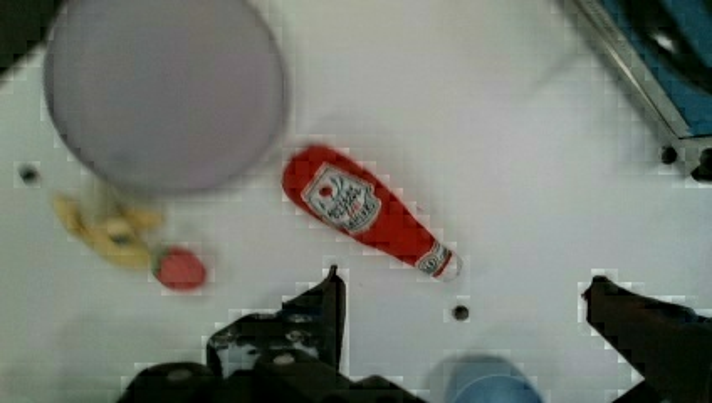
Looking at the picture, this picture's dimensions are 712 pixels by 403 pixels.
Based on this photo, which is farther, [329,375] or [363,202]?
[363,202]

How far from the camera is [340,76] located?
0.547 m

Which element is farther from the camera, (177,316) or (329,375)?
(177,316)

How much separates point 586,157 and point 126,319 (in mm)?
512

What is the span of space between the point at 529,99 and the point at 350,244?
0.809 feet

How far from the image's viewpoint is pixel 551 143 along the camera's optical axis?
21.81 inches

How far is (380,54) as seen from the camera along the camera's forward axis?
0.553 m

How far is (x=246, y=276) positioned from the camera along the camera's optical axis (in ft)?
1.777

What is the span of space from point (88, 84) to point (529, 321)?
0.483 metres

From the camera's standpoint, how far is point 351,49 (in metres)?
0.548

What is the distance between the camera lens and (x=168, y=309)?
54.0 cm

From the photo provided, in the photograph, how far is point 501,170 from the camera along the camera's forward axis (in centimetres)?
55.2

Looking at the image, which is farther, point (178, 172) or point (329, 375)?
point (178, 172)

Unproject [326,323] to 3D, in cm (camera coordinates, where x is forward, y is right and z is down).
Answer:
(12.0, -0.9, 3.0)

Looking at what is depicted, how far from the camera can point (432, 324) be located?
21.30 inches

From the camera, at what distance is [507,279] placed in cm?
54.5

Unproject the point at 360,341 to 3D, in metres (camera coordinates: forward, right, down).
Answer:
(0.539, -0.004, 0.152)

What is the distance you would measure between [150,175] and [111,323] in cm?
17.5

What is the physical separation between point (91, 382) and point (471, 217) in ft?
1.409

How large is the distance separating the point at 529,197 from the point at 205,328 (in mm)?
366

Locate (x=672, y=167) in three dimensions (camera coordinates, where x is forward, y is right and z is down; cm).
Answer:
(55.1, 32.6, -3.0)
